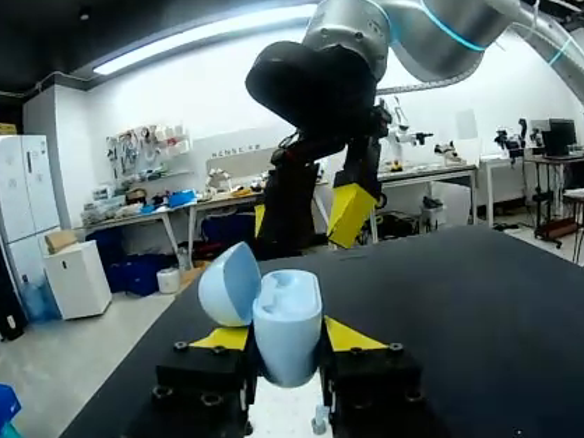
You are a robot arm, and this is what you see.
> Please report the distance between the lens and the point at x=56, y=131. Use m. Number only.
2.508
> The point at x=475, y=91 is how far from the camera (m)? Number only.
2.680
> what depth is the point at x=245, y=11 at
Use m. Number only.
2.292
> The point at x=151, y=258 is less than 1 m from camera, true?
No
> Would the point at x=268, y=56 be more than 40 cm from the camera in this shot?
No
